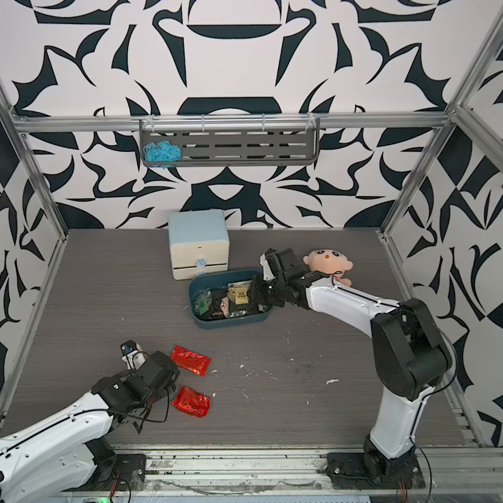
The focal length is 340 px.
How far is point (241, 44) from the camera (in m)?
0.81
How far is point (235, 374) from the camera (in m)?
0.90
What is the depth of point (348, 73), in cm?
85.9
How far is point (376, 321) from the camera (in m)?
0.52
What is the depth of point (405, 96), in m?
0.91
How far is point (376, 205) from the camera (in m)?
1.19
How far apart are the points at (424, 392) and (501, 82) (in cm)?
75.0
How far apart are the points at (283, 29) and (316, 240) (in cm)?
66.6
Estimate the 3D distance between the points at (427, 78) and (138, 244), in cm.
96.0
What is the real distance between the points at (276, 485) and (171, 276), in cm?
61.0
